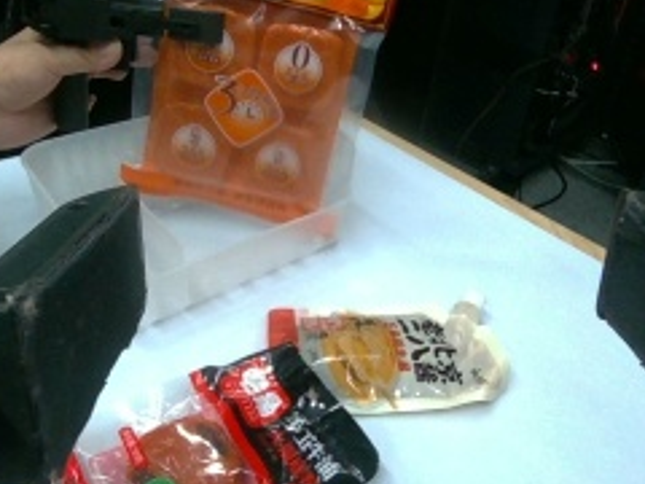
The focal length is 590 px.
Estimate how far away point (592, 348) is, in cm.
43.2
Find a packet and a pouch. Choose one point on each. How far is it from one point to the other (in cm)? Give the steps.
Packet: pixel (227, 434), depth: about 32.5 cm
Pouch: pixel (404, 361), depth: about 38.5 cm
Offset across the image: about 11.1 cm
Depth offset = 38.5 - 32.5 = 6.0 cm
Straight-line distance = sqrt(offset across the image^2 + depth offset^2) = sqrt(11.1^2 + 6.0^2) = 12.6 cm
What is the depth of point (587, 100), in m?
1.997
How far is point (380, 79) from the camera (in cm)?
176.9
